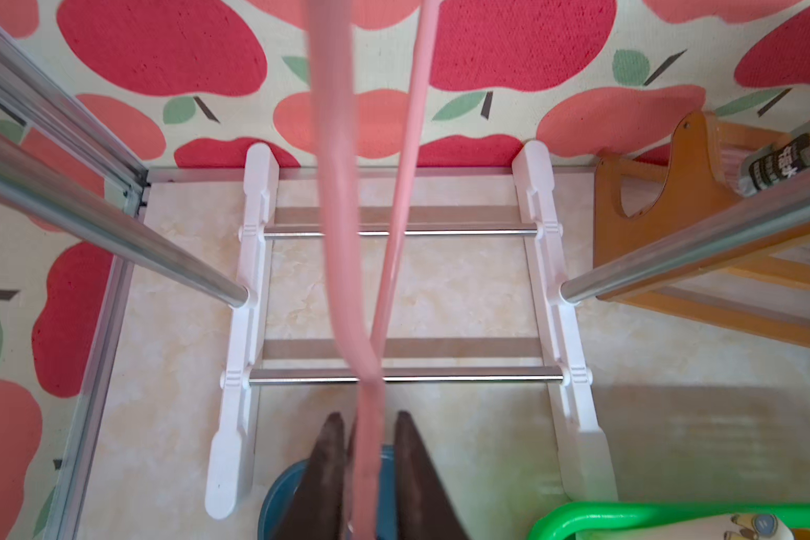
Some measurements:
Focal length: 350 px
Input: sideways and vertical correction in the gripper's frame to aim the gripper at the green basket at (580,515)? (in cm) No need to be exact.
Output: 17 cm to the right, then 23 cm down.
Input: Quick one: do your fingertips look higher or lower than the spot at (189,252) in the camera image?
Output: Lower.
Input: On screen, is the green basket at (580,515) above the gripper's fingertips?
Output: No.
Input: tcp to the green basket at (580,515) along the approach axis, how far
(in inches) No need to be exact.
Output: 4 in.
